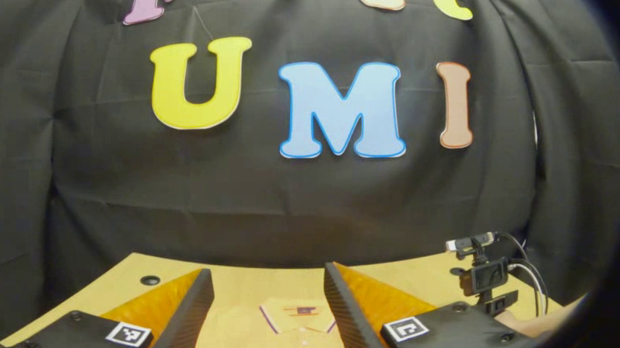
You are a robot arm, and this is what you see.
Along the camera's viewing axis, the collar at pixel (301,316) is 48.0 cm out.
The distance separating pixel (134,175) and the collar at pixel (301,316) is roughly 69.8 cm.
The distance from the camera to pixel (134,175) is 67.5 cm.
Looking through the camera, pixel (417,126) is about 73.9 cm away.
From where the picture was taken, pixel (434,250) is about 80.3 cm away.
